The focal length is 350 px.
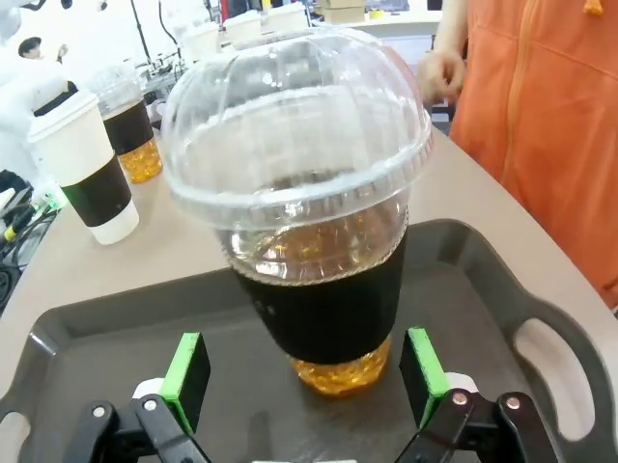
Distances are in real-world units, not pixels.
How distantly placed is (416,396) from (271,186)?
0.09 m

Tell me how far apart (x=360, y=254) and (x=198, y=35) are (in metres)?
0.77

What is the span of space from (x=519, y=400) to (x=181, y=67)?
2.54m

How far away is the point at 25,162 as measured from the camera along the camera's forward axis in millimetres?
2494

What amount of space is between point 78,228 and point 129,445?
0.44 m

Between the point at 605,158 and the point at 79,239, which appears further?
the point at 79,239

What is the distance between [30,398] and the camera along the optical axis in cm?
20.0

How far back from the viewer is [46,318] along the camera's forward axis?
0.25 m

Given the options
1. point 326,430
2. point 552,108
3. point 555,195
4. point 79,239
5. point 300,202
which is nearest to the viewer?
point 300,202

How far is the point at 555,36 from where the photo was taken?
24.3 centimetres

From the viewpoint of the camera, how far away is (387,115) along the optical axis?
0.09 metres

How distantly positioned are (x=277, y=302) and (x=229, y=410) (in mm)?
117

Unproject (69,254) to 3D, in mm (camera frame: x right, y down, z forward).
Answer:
(-304, 17, 368)

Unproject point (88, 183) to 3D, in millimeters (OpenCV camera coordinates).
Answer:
(-231, -60, 311)

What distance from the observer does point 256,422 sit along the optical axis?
7.37 inches

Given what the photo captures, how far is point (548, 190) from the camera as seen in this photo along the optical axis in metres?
0.33

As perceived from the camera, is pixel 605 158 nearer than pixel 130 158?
Yes

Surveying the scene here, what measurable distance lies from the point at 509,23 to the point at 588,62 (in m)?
0.11

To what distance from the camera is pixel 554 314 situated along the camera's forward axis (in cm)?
16.8

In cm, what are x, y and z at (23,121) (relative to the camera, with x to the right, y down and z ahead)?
(-69.6, -29.2, 60.6)

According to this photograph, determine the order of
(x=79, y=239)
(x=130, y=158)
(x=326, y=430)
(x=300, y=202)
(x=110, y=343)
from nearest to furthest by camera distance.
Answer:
(x=300, y=202)
(x=326, y=430)
(x=110, y=343)
(x=79, y=239)
(x=130, y=158)

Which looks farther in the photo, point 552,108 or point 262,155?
point 552,108

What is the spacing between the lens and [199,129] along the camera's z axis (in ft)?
0.30
